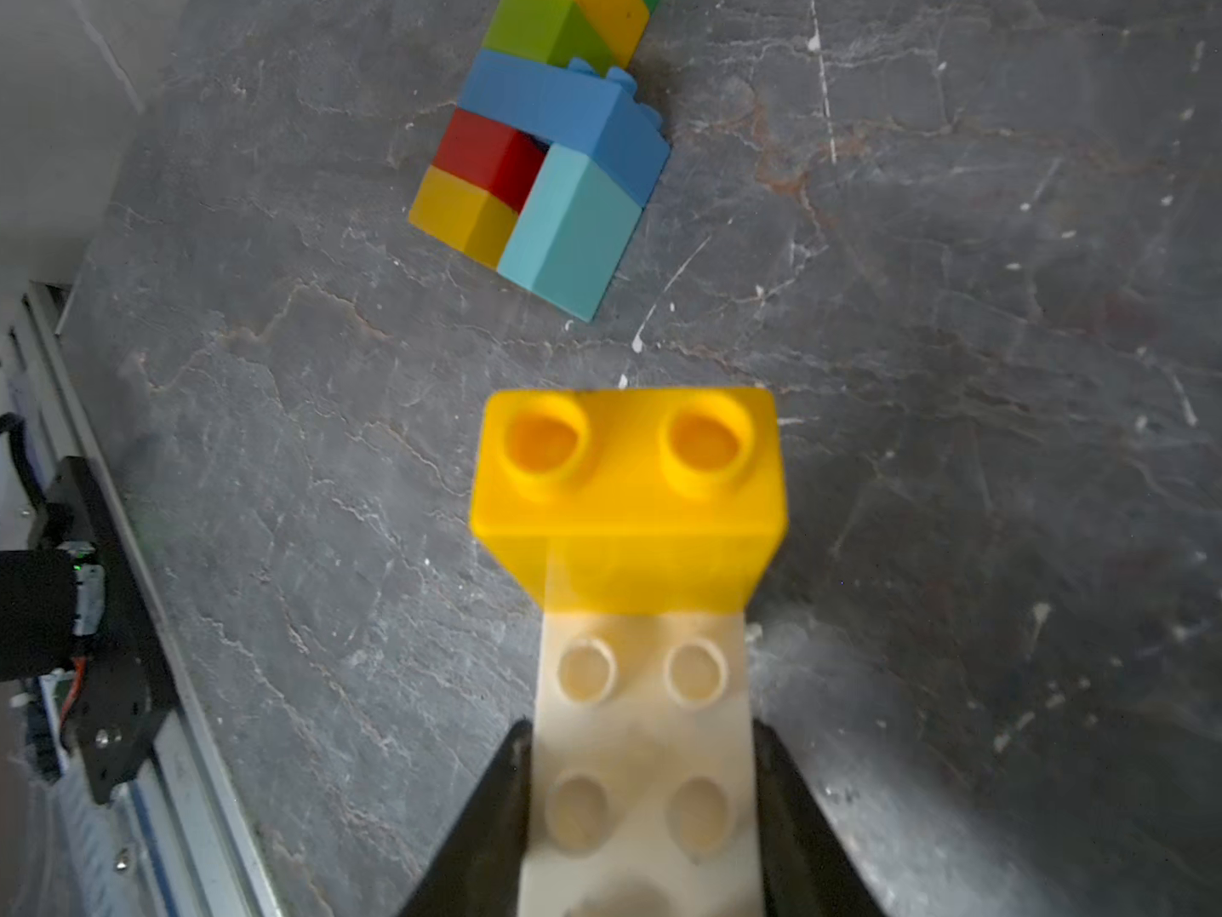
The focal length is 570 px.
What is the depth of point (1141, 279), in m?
0.120
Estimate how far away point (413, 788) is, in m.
0.196
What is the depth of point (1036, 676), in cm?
12.0
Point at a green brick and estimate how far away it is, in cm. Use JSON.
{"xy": [542, 29], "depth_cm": 17.1}
